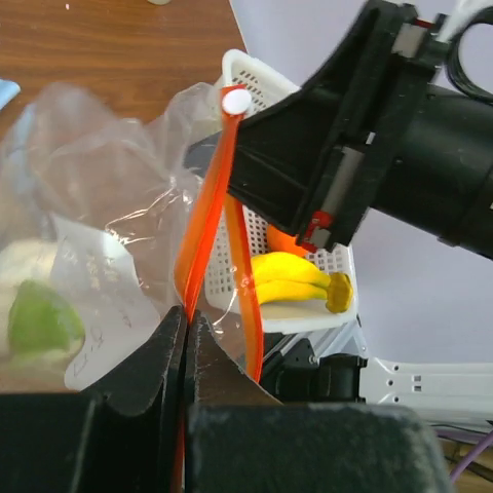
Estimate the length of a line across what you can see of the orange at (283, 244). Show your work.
Actual size ≈ 6.5 cm
Endpoints: (267, 236), (305, 255)
Size in the image = √((305 − 267)² + (255 − 236)²) = 42 px
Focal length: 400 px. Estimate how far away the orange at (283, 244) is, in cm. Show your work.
Distance = focal length × actual size ÷ size in the image = 400 × 6.5 ÷ 42 = 61.9 cm
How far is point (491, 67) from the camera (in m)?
0.55
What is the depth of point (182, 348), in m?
0.10
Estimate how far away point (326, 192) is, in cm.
17.2
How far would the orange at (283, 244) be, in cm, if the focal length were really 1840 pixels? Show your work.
Distance = focal length × actual size ÷ size in the image = 1840 × 6.5 ÷ 42 = 284.8 cm
